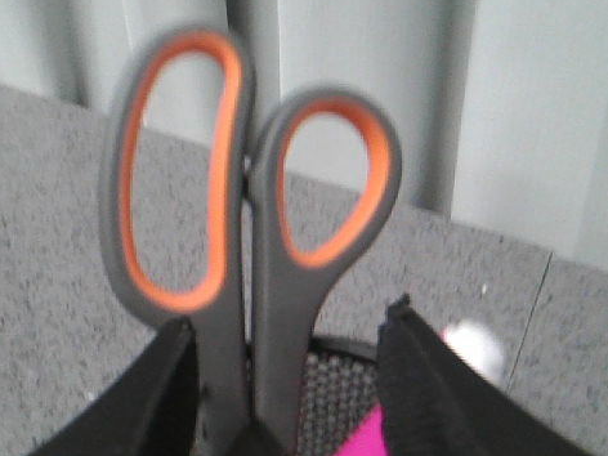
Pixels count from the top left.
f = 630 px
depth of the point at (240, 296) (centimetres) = 15
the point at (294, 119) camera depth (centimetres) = 16
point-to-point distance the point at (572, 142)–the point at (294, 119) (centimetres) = 22
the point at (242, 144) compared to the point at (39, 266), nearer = point at (242, 144)
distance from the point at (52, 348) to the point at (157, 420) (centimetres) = 23
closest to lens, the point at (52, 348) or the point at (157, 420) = point at (157, 420)
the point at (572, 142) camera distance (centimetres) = 33
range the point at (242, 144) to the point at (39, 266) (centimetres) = 22
